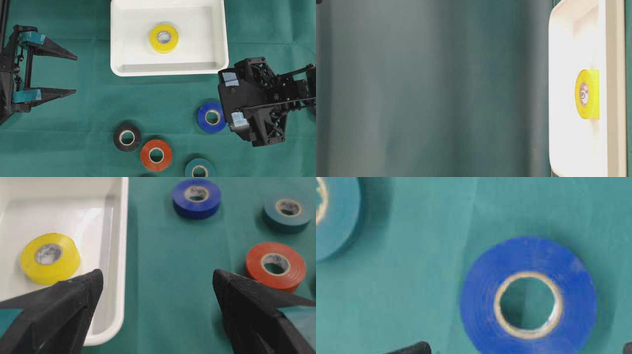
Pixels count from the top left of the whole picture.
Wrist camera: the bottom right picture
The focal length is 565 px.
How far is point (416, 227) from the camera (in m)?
0.306
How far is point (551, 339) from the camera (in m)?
0.303
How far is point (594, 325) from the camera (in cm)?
32.0
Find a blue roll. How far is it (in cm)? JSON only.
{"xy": [528, 303], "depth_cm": 31.2}
